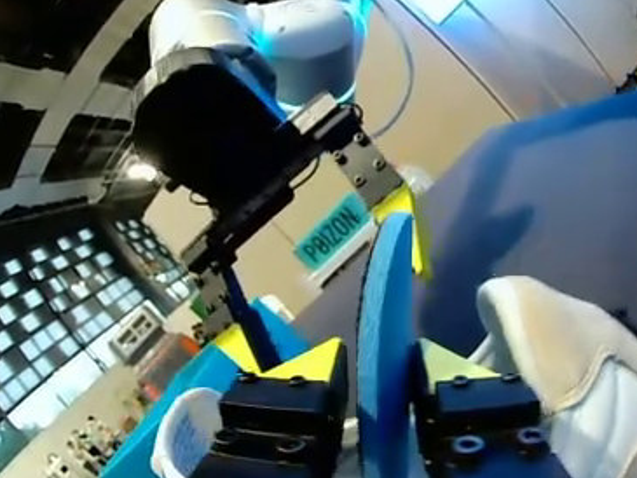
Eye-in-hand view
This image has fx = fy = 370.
Would you say the insole at pixel column 384, row 374 is behind point column 145, row 370, depth-wise, from the camera's view?
(A) No
(B) Yes
Answer: A
Of point column 98, row 409 and point column 470, row 304, is the latter farther from the camera?
(A) No
(B) Yes
Answer: A
Between point column 597, row 61 and point column 609, row 464, which is further from where the shot was taken?
(A) point column 609, row 464
(B) point column 597, row 61
Answer: B
What's the depth to point column 632, row 109?
(A) 0.60 m
(B) 0.15 m
(C) 0.30 m
(D) 1.21 m
Answer: C
